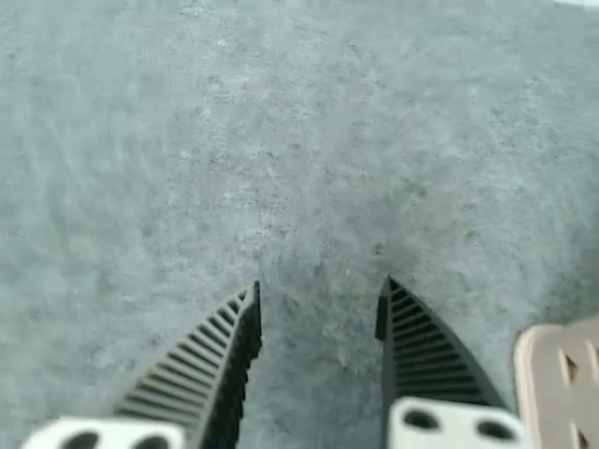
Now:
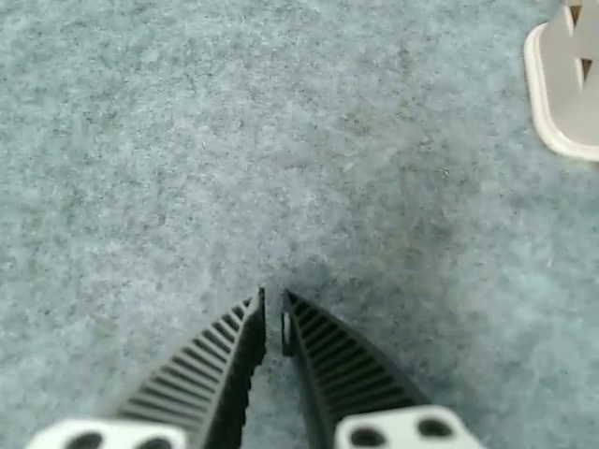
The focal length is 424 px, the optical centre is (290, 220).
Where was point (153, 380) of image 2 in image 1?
on the gripper
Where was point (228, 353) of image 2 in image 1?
on the gripper
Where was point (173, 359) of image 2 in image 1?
on the gripper
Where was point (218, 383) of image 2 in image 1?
on the gripper
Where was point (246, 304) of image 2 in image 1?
on the gripper
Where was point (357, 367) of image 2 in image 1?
on the gripper
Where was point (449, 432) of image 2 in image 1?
on the gripper
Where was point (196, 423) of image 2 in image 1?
on the gripper
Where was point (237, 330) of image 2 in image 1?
on the gripper
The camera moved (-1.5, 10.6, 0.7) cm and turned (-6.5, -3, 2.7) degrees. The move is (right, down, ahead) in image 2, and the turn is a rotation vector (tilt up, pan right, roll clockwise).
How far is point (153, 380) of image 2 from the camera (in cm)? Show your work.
Same point in image 1: it moves with the camera, so can't triangulate
Depth ≈ 9.1 cm
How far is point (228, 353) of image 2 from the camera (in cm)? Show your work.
Same point in image 1: it moves with the camera, so can't triangulate
Depth ≈ 10.0 cm
